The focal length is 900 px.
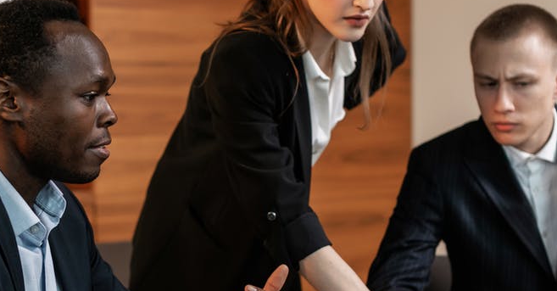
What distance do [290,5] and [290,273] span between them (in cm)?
55

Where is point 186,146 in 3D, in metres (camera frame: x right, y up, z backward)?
(-0.20, 0.00, -1.92)

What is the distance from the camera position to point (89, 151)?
126 centimetres

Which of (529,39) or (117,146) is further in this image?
(117,146)

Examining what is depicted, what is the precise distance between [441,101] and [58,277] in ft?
9.89

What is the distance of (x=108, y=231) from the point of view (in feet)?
10.6

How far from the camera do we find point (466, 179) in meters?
2.11

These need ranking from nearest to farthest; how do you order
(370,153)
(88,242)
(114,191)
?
(88,242)
(114,191)
(370,153)

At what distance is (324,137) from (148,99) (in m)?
1.55

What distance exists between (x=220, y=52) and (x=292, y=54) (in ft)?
0.45

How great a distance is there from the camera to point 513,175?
82.5 inches

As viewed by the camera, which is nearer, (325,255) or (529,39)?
(325,255)

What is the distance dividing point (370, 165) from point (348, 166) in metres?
0.14

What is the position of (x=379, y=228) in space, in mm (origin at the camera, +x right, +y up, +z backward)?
(454, -377, -4129)

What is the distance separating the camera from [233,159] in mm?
1692

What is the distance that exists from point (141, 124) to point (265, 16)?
1631mm

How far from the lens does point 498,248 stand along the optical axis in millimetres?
2060

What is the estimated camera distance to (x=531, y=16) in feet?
6.86

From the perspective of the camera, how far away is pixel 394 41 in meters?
2.06

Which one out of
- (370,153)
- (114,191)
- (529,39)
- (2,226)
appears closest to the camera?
(2,226)

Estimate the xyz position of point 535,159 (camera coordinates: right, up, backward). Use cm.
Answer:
(58, -3, -211)

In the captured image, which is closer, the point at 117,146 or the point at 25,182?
the point at 25,182

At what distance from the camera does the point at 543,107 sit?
206cm
